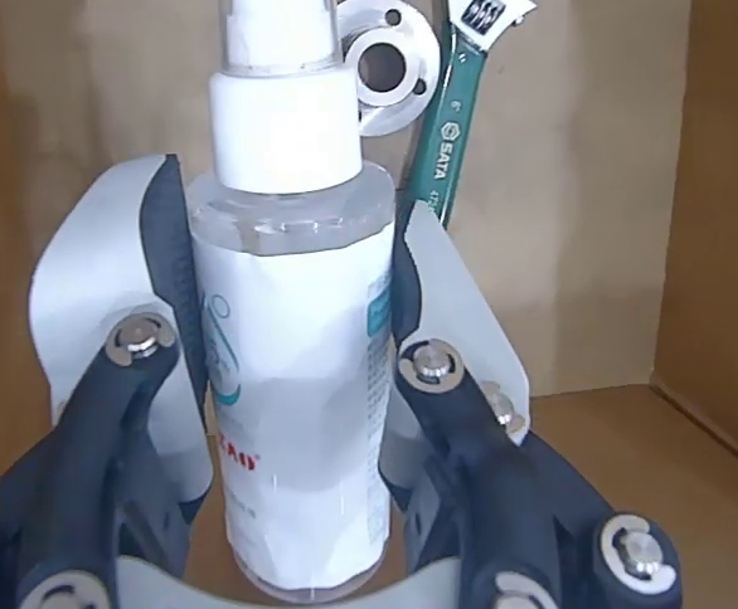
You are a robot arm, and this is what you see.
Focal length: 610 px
### What's the depth to the spray bottle near (287,369)? Use a full sentence.
The spray bottle near (287,369) appears at a camera distance of 4.3 inches.

### How far back from the spot at (85,571) is the spot at (524,8) along the optical axis? Use a full sentence.
The depth offset of the spot at (524,8) relative to the spot at (85,571) is 6.7 inches.

### Distance from the spray bottle near (287,369) to the spot at (630,344)? Use a full sentence.
From the spot at (630,344) to the spray bottle near (287,369) it is 9.9 inches.

### Judging by depth only, is the spot at (278,102) nearer to the viewer than the spot at (193,74)?
yes

### Report the depth value at the spot at (87,492). Use a full sentence.
The distance between the lens and the spot at (87,492) is 2.8 inches.

### What's the distance to the spot at (301,83) from the camera position? Use a full sentence.
The distance between the lens and the spot at (301,83) is 3.6 inches.

